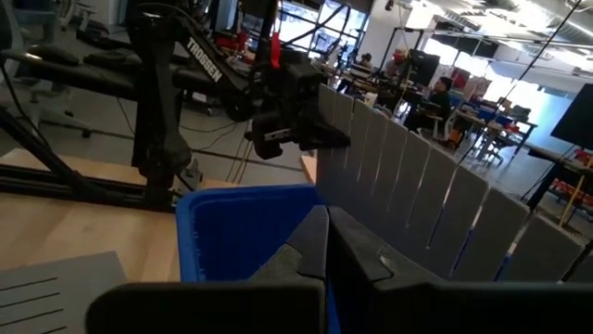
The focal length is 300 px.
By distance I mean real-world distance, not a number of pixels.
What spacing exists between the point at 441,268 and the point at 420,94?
3.981 meters

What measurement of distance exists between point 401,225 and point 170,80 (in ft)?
1.759

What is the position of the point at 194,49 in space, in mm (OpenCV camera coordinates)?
(-191, -217, 545)

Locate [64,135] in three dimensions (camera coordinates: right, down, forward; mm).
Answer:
(-1821, -257, 2313)

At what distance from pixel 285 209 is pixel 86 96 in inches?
135.66

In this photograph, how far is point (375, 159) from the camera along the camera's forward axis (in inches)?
14.30

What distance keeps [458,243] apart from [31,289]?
22.62 inches

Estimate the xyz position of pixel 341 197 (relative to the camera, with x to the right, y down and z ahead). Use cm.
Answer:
(6.2, 4.1, 44.5)

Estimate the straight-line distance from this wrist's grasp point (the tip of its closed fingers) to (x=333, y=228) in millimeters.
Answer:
21

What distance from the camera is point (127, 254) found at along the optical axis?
1.803ft

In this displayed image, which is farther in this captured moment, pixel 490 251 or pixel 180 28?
pixel 180 28

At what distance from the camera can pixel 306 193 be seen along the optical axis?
0.525m

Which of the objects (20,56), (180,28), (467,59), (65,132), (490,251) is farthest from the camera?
(467,59)

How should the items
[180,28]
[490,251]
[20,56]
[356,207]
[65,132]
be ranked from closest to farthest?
1. [490,251]
2. [356,207]
3. [180,28]
4. [20,56]
5. [65,132]

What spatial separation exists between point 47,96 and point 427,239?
3.065 metres

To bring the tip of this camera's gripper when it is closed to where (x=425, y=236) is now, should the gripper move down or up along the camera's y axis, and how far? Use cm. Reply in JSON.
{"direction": "down", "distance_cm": 5.0}

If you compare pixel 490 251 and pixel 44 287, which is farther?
pixel 44 287

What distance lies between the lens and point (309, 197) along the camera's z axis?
53.3cm

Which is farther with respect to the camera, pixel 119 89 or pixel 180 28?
pixel 119 89

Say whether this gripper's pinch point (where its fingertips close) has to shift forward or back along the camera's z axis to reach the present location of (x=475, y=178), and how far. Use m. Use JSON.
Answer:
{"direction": "forward", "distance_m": 0.145}

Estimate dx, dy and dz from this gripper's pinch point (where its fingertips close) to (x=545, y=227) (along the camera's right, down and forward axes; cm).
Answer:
(16.4, 2.3, 10.2)

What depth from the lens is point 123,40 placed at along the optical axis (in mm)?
1087

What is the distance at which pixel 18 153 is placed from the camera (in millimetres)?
701

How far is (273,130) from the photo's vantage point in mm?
425

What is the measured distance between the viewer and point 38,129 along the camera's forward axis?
228.8 centimetres

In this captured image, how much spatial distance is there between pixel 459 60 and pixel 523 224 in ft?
18.990

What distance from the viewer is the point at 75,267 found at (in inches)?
19.44
